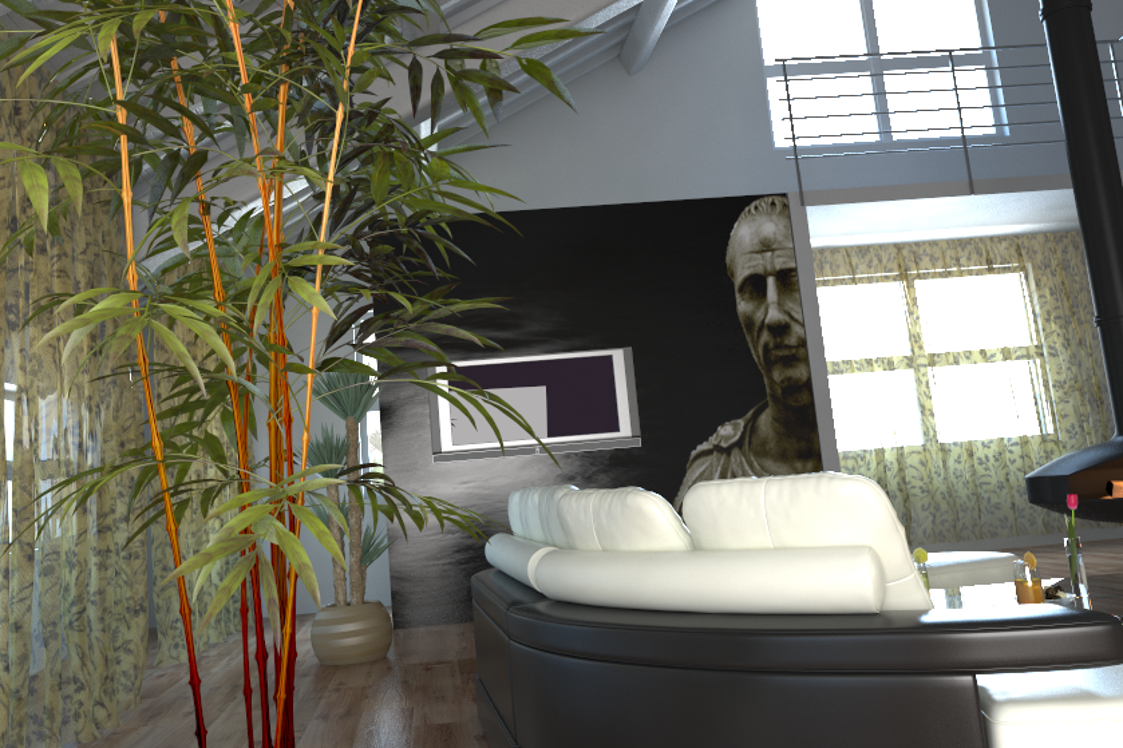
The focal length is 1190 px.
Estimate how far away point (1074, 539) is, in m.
3.851
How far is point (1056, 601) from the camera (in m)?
3.646
